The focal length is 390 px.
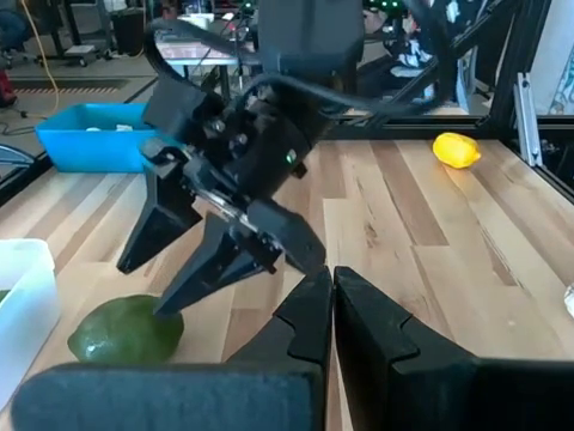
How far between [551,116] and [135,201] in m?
0.697

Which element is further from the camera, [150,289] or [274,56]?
[150,289]

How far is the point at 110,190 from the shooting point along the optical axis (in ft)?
1.700

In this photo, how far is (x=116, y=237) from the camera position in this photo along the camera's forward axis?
0.426m

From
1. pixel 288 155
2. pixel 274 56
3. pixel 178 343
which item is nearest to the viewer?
pixel 274 56

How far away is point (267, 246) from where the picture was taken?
0.248 metres

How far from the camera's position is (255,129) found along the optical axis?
9.01 inches

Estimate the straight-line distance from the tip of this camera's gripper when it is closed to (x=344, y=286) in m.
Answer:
0.021

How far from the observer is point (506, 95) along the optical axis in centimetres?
60.2

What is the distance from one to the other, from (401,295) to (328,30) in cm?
23.0

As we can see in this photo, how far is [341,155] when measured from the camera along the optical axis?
1.957 feet

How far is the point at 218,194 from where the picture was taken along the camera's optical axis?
8.99 inches

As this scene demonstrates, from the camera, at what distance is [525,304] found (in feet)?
1.063

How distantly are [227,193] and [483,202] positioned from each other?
0.368 metres

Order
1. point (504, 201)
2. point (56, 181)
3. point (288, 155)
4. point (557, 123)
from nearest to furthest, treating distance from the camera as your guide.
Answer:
1. point (288, 155)
2. point (504, 201)
3. point (56, 181)
4. point (557, 123)

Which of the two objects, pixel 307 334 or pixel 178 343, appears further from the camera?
pixel 178 343

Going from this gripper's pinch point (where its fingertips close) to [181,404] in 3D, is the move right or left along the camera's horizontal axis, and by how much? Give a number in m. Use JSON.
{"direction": "left", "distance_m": 0.023}

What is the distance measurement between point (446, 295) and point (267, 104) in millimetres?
230

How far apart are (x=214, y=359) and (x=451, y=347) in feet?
0.835

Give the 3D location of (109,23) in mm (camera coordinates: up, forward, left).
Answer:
(2314, 4713, 2138)

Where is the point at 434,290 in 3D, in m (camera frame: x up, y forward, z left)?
(-0.067, 0.343, -0.133)

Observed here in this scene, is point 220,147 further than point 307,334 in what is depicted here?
Yes

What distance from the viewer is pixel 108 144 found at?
0.535 meters

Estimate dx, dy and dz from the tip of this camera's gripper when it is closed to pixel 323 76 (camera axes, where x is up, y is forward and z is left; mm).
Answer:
(97, 105, -7)

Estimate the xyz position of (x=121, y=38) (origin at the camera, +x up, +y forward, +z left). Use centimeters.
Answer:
(217.2, 481.4, 203.7)

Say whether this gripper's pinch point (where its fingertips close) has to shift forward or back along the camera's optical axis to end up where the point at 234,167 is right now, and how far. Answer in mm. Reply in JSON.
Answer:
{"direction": "forward", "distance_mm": 116}
